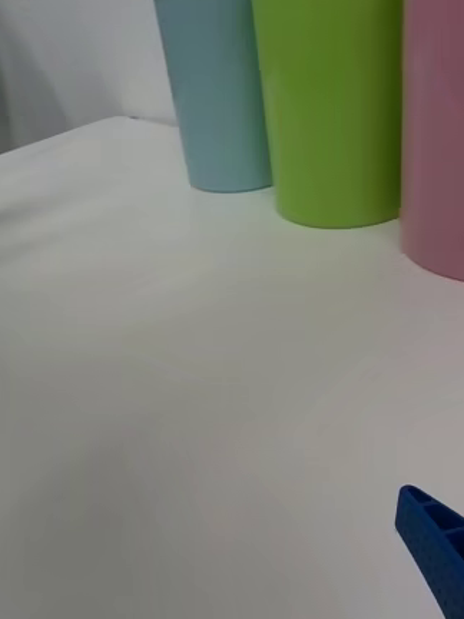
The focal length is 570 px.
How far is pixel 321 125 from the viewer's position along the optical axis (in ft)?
1.691

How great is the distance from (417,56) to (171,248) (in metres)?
0.280

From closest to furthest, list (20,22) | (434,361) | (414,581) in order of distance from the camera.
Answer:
(414,581) → (434,361) → (20,22)

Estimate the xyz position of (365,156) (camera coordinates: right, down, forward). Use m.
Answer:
(0.119, -0.135, 0.524)

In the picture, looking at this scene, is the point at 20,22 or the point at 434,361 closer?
the point at 434,361

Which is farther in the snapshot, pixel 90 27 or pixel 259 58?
pixel 90 27

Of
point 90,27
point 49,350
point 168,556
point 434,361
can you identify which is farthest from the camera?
point 90,27

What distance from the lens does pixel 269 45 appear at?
1.673 ft

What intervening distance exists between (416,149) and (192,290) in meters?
0.210

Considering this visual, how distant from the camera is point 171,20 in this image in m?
0.610

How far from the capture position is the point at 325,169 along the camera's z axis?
537mm

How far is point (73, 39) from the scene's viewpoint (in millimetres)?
1155

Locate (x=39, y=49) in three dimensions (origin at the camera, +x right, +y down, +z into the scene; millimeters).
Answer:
(-445, -599, 1301)

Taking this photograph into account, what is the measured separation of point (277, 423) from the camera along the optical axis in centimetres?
34.7

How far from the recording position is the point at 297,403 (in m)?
0.360

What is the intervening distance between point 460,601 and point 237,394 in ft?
0.893

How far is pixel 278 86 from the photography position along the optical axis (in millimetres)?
525

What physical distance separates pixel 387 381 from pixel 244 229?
10.83 inches

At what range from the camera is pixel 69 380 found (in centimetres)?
41.2

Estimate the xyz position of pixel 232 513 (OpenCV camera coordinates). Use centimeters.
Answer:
(0.0, 10.8, 29.3)

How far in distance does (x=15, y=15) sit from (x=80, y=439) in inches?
51.39

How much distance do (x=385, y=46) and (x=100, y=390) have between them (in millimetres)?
354

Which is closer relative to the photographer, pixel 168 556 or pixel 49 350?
pixel 168 556
